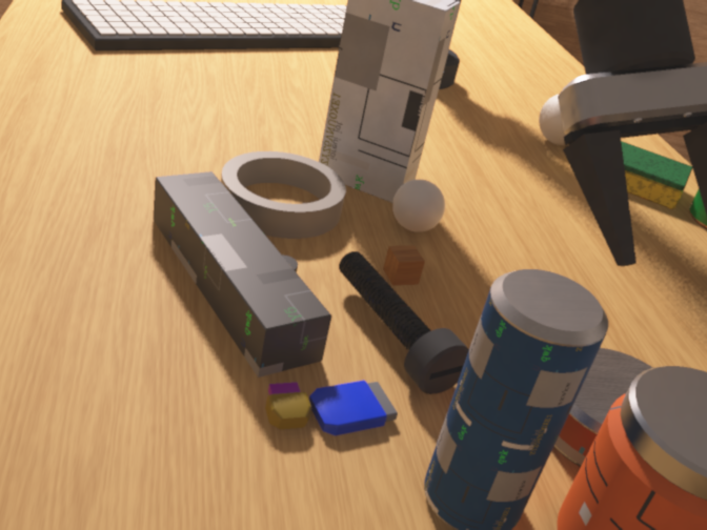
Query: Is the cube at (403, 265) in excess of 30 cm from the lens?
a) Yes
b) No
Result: a
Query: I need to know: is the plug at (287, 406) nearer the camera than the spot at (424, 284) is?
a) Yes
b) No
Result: a
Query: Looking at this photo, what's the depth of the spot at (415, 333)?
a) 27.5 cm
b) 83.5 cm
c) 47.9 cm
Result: c
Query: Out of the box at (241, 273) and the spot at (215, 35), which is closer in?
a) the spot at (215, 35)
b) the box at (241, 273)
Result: b
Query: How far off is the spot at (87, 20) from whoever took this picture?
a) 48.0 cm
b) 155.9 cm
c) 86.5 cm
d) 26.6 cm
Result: c
